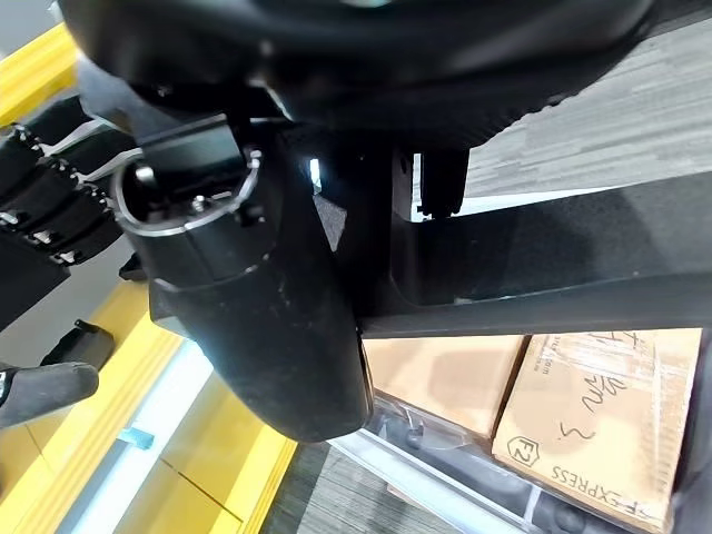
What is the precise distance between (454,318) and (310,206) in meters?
0.034

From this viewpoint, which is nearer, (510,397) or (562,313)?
(562,313)

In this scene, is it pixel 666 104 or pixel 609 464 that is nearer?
pixel 609 464

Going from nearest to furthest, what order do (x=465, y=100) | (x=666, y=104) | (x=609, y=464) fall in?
(x=465, y=100) → (x=609, y=464) → (x=666, y=104)

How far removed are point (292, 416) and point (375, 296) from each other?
1.22 inches

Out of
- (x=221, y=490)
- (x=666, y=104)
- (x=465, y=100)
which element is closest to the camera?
(x=465, y=100)

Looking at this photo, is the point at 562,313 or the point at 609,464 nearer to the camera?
the point at 562,313

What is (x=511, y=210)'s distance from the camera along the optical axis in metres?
0.073

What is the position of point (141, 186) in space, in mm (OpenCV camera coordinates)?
(-33, -14, 54)

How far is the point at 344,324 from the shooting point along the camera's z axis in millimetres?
65

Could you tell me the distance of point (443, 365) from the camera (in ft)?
1.591

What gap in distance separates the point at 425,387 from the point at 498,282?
1.469 feet

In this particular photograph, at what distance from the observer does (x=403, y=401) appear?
1.576 ft

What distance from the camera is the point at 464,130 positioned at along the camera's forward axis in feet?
0.212

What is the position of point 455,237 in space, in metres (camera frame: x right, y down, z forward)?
(0.022, -0.008, 0.074)

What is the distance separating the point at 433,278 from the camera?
70 millimetres

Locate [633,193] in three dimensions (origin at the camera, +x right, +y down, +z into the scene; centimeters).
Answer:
(5.2, -1.5, 6.3)

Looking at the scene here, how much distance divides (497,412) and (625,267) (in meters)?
0.413

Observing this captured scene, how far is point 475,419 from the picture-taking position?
0.417 metres

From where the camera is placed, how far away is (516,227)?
7.0cm

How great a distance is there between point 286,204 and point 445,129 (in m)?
0.035

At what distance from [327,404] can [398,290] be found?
28 mm

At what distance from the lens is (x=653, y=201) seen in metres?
0.060
